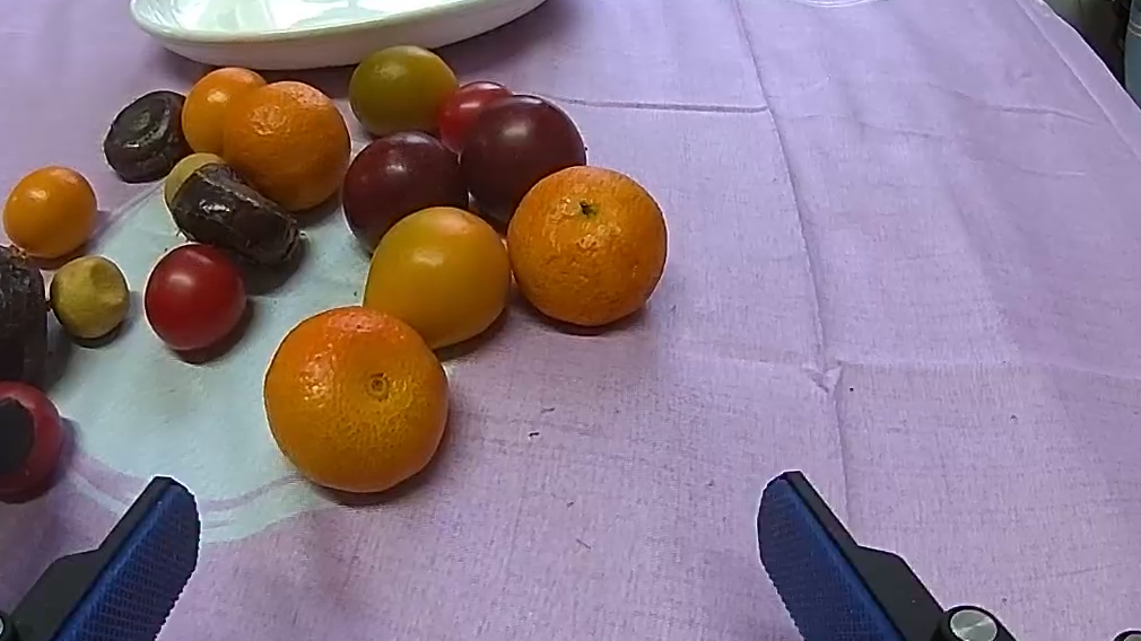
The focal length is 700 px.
### How broad is the orange at pixel (x=355, y=391)?
[A] 19 mm
[B] 41 mm
[C] 28 mm
B

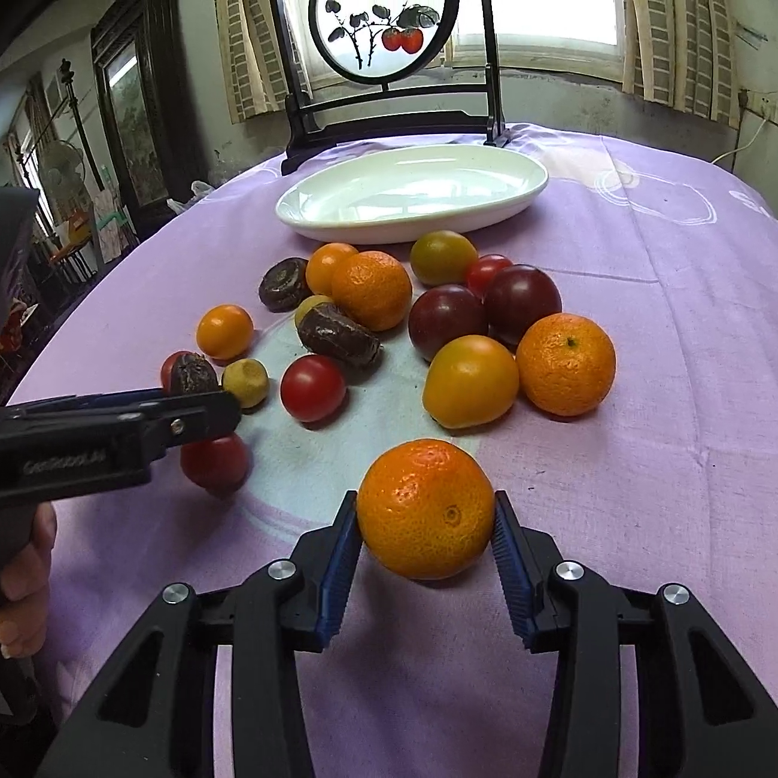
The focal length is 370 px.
### How broad is the red cherry tomato at pixel (x=313, y=385)?
[A] 61 mm
[B] 30 mm
[C] 251 mm
[D] 123 mm
B

